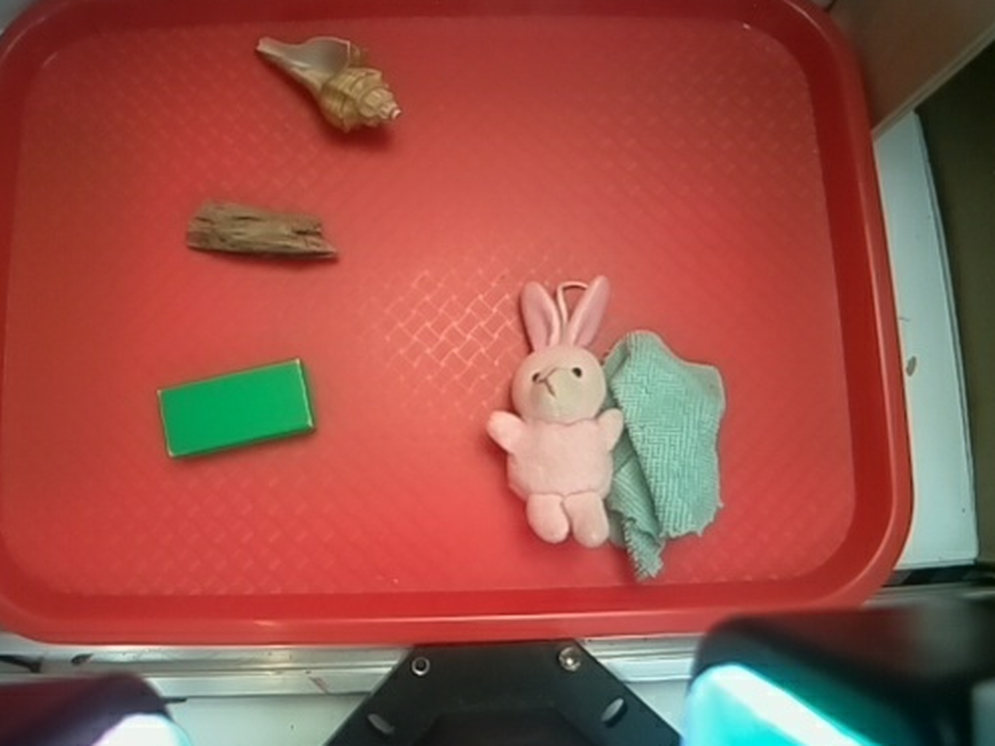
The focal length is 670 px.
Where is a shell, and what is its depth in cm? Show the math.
Pixel: (330, 81)
Edges: (310, 95), (356, 48)
Size in the image = sqrt((356 - 310)**2 + (95 - 48)**2) = 66 px
Real size ~ 2.8 cm
Distance = focal length * real size / size in the image = 670 * 2.8 / 66 = 28.4 cm
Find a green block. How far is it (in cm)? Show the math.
Pixel: (236, 407)
Edges: (164, 425), (307, 395)
Size in the image = sqrt((307 - 164)**2 + (425 - 395)**2) = 146 px
Real size ~ 6.1 cm
Distance = focal length * real size / size in the image = 670 * 6.1 / 146 = 28.0 cm
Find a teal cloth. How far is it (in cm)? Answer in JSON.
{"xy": [664, 449], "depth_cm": 25.1}
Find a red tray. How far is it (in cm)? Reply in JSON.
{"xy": [778, 198], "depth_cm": 29.5}
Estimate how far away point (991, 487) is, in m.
0.285
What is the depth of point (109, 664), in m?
0.275
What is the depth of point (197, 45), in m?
0.298
